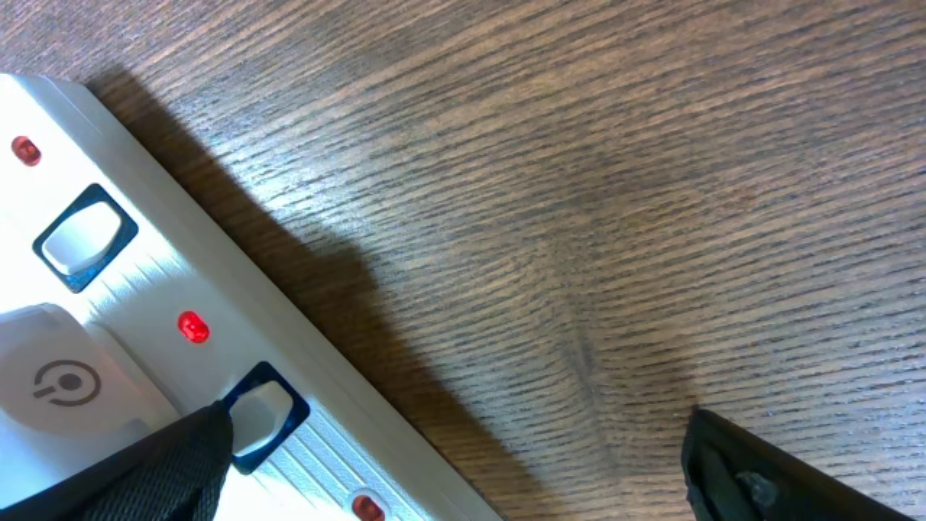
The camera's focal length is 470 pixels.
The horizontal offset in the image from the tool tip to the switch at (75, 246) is 89 mm left.
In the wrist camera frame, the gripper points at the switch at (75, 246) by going up.
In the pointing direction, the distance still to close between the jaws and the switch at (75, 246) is 27 mm.
